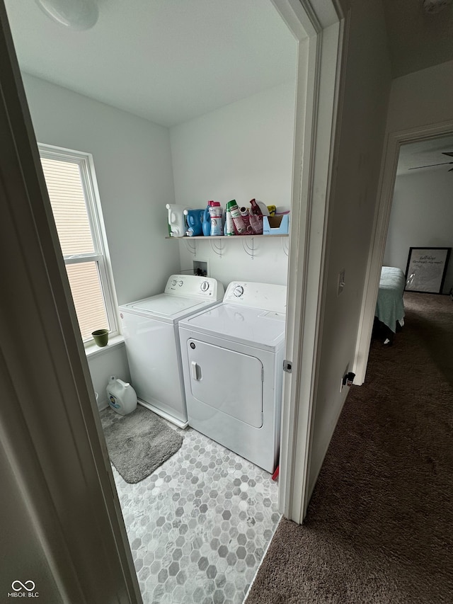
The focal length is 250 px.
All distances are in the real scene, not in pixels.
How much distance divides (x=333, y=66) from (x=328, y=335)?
3.32ft

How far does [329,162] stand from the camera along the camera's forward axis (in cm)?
84

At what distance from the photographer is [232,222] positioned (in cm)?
199

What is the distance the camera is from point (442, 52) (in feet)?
4.79

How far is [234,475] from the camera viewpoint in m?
1.64

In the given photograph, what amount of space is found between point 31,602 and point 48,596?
0.06 feet

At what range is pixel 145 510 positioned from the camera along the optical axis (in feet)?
4.76

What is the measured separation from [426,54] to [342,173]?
131cm

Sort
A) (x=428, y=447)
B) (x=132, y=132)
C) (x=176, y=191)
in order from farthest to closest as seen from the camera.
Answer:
1. (x=176, y=191)
2. (x=132, y=132)
3. (x=428, y=447)

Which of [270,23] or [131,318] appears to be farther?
[131,318]

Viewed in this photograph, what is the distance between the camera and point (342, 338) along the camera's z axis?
63.7 inches

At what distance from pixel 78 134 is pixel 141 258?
1.02 meters

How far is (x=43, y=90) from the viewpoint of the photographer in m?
1.62

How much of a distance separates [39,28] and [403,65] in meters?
2.10

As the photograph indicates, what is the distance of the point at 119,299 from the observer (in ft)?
7.35

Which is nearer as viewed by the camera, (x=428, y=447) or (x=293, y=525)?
(x=293, y=525)

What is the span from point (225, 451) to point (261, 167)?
7.20 feet

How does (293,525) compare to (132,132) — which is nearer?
(293,525)

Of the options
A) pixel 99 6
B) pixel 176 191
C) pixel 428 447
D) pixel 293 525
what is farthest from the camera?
pixel 176 191

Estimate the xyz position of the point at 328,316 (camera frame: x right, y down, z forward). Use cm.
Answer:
(48, 7, 116)

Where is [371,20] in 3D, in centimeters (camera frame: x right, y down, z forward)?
(60, -116, 103)

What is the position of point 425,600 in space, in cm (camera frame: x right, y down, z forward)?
(85, 128, 106)

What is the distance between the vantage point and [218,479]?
1.61 metres
